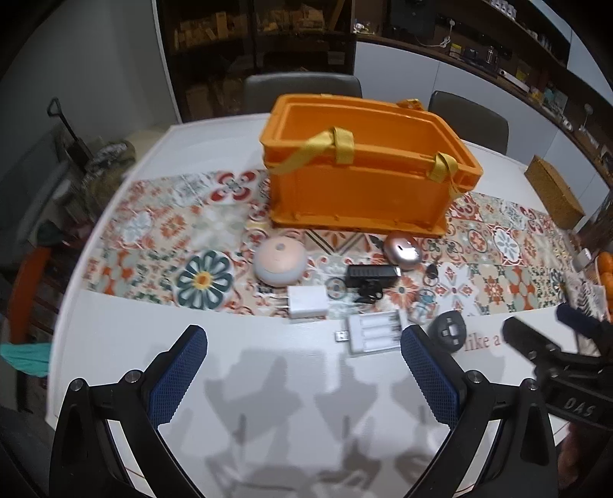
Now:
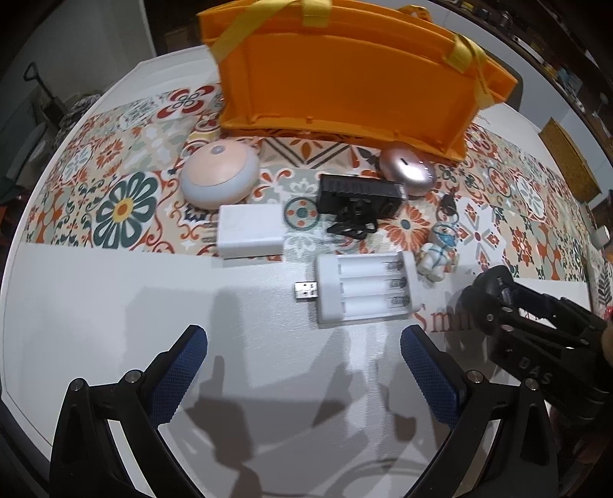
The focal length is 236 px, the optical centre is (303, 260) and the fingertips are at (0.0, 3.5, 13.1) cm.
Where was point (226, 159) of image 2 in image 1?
[288, 254]
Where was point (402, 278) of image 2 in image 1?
[398, 325]
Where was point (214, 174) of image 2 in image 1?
[281, 265]
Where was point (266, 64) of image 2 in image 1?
[308, 183]
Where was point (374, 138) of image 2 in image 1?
[380, 228]
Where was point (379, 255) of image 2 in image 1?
[385, 312]
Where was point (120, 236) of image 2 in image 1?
[204, 300]
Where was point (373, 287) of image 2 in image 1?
[381, 332]
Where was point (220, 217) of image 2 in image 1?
[289, 294]
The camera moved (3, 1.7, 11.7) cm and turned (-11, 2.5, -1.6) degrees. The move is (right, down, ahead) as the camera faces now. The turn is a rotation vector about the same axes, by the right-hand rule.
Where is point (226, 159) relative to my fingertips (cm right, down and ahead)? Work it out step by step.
Match in image 1: (288, 254)
Lens distortion: too large to triangulate
Depth ≈ 16.9 cm
Right of the camera ≈ -6.2 cm
Down from the camera ≈ -8.1 cm
Offset = (right, down, depth) - fingertips = (-6.2, -8.1, 16.9) - (0.0, 3.5, 13.1) = (-6.2, -11.6, 3.8) cm
Between the fingers? no
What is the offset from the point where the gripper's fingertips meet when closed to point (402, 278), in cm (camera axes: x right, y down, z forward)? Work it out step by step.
Match in image 1: (398, 325)
Lens distortion: too large to triangulate
Depth ≈ 16.5 cm
Right of the camera ≈ 7.4 cm
Down from the camera ≈ 1.3 cm
Offset = (right, down, depth) - fingertips = (7.4, 1.3, 16.5) - (0.0, 3.5, 13.1) = (7.4, -2.2, 3.4) cm
Between the fingers? no
